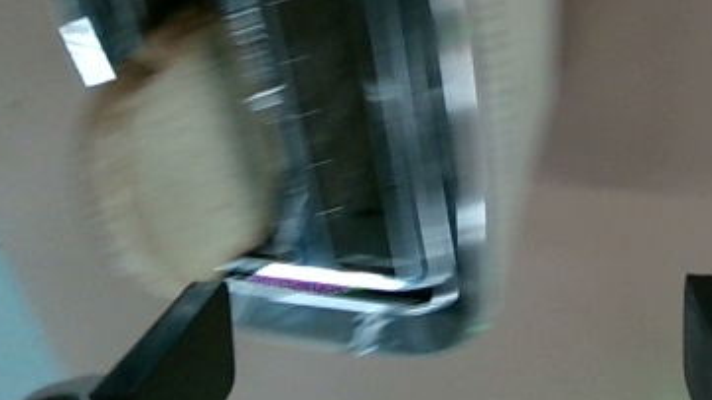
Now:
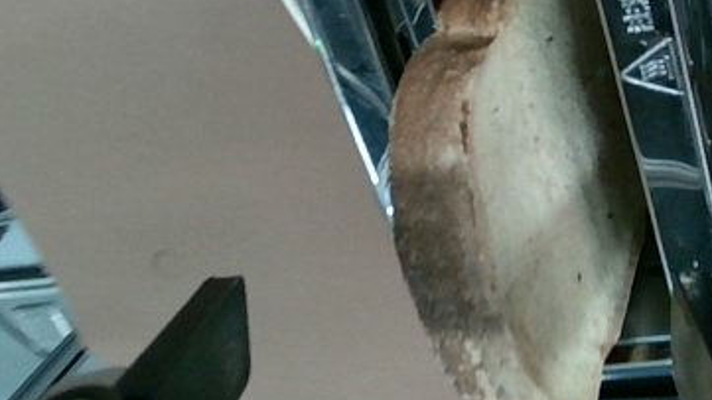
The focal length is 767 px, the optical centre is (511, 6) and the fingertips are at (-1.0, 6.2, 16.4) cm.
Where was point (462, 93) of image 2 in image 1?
[128, 102]
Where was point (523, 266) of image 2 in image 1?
[163, 199]
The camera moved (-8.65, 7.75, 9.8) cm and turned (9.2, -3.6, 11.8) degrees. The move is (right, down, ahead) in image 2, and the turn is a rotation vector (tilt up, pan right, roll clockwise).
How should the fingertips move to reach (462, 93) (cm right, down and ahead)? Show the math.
Same point in image 1: (128, 102)
Lens distortion: small
Without the rotation = (128, 102) rotated by (-9.2, 3.6, -11.8) degrees = (212, 299)
Parallax in x = 212 - 462 = -250 px
Pixels from centre = 212 - 511 = -299 px
Depth = (focal length * move right - pixels from centre * move ahead) / parallax = (767 * (-8.65) - (-299) * 9.8) / (-250) = (-6634.55 - (-2930.2)) / (-250) = -3704.35 / (-250) = 14.8 cm
Right of the camera = (x - centre x) * depth / focal length = (462 - 511) * 14.8 / 767 = -0.9 cm
Down from the camera = (y - centre y) * depth / focal length = (93 - 6) * 14.8 / 767 = 1.7 cm
Offset = (right, down, depth) - fingertips = (-0.9, 1.7, 14.8) - (-1.0, 6.2, 16.4) = (0.1, -4.5, -1.6) cm
If I closed now, would that point be between the fingertips? no
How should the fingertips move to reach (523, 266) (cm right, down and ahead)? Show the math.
Same point in image 1: (163, 199)
Lens distortion: small
Without the rotation = (163, 199) rotated by (-9.2, 3.6, -11.8) degrees = (261, 396)
Parallax in x = 261 - 523 = -262 px
Pixels from centre = 261 - 511 = -250 px
Depth = (focal length * move right - pixels from centre * move ahead) / parallax = (767 * (-8.65) - (-250) * 9.8) / (-262) = (-6634.55 - (-2450)) / (-262) = -4184.55 / (-262) = 16.0 cm
Right of the camera = (x - centre x) * depth / focal length = (523 - 511) * 16.0 / 767 = 0.3 cm
Down from the camera = (y - centre y) * depth / focal length = (266 - 6) * 16.0 / 767 = 5.4 cm
Offset = (right, down, depth) - fingertips = (0.3, 5.4, 16.0) - (-1.0, 6.2, 16.4) = (1.3, -0.8, -0.4) cm
If I closed now, would that point be between the fingertips? yes
